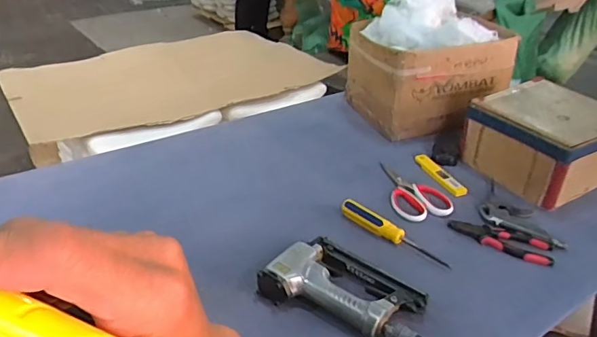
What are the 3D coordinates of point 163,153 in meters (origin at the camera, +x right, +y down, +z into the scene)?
(-0.279, -0.032, 1.014)

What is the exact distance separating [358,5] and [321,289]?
76.19 inches

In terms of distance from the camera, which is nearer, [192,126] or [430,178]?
[430,178]

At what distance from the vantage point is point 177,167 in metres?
0.97

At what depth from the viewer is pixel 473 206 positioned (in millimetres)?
838

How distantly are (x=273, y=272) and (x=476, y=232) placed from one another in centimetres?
34.0

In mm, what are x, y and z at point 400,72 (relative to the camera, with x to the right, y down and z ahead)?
(208, -196, 998)

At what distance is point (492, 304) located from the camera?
27.67 inches

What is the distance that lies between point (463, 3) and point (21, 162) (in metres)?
2.41

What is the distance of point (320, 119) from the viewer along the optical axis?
1168 millimetres

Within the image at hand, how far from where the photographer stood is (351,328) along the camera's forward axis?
2.008 ft

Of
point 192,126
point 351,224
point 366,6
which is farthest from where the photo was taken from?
point 366,6

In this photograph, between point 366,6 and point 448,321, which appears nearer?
point 448,321

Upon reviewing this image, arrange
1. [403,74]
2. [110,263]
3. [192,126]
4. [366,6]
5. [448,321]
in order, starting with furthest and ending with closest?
[366,6]
[192,126]
[403,74]
[448,321]
[110,263]

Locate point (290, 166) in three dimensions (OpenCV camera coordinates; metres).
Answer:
(-0.017, -0.003, 0.954)

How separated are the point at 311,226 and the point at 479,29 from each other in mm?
549

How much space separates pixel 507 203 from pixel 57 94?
1705mm

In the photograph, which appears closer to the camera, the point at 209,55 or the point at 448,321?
the point at 448,321

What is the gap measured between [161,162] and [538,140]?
0.69 m

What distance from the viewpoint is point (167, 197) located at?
0.89 metres

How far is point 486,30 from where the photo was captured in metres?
1.01

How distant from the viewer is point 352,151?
1.00 m

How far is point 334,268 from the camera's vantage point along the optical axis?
0.71m
